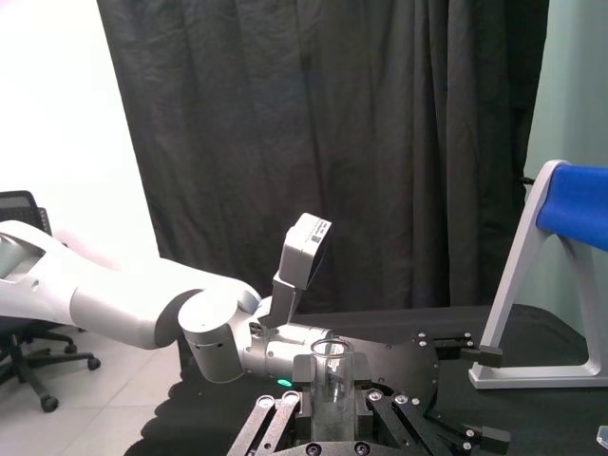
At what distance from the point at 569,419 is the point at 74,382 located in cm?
204.3

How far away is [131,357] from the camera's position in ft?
6.469

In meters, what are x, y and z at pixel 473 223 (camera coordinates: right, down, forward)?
(0.352, -0.022, 0.793)

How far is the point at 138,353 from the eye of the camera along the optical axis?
1.999 metres

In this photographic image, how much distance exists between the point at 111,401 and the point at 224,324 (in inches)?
64.01

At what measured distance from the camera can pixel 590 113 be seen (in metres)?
0.888

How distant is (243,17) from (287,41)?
0.159 m

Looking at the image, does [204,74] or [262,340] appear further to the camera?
[204,74]

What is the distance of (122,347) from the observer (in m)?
2.089

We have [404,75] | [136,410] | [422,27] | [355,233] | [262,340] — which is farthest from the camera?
[136,410]

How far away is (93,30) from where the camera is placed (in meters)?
1.871

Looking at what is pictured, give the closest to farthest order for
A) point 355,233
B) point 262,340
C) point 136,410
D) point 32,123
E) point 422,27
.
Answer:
point 262,340 < point 422,27 < point 355,233 < point 136,410 < point 32,123

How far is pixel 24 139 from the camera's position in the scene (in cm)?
213.3

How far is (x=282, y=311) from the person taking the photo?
0.308 m

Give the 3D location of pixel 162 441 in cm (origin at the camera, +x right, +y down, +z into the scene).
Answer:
(-16.7, 23.8, 42.6)

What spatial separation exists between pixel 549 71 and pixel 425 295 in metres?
0.718

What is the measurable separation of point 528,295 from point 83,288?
128.2cm

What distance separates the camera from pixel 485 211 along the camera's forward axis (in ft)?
2.592

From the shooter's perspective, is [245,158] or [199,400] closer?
[199,400]

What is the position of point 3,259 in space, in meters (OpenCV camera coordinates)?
(-0.363, 0.031, 0.441)

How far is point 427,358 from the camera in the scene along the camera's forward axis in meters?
0.319

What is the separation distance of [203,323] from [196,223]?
1.027 metres

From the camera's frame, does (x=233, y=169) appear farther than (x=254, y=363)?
Yes
